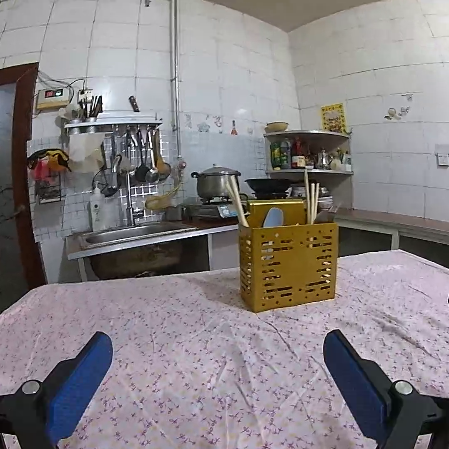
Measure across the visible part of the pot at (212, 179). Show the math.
Actual size ≈ 18.3 cm
Opposite edges: (213, 166), (224, 197)
Apparent size = √((224 − 213)² + (197 − 166)²) = 33 px
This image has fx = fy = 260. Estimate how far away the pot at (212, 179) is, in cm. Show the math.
Distance = focal length × actual size ÷ apparent size = 260 × 18.3 ÷ 33 = 144.2 cm
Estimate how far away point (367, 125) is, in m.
1.617
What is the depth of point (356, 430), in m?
0.155
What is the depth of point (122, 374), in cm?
25.0
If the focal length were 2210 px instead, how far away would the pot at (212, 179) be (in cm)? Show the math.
Distance = focal length × actual size ÷ apparent size = 2210 × 18.3 ÷ 33 = 1225.5 cm
